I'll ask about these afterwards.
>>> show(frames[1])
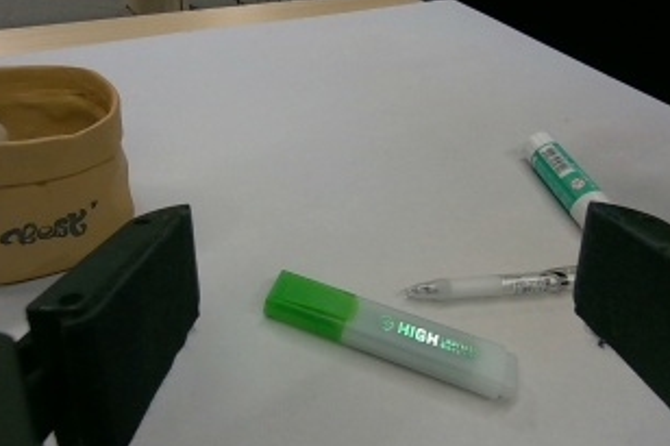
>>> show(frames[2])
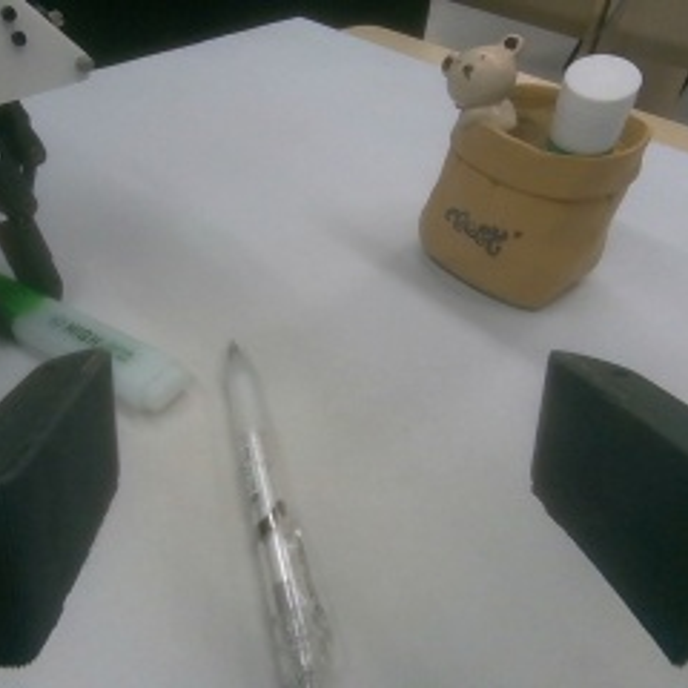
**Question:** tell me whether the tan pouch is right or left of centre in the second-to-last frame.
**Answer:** Left

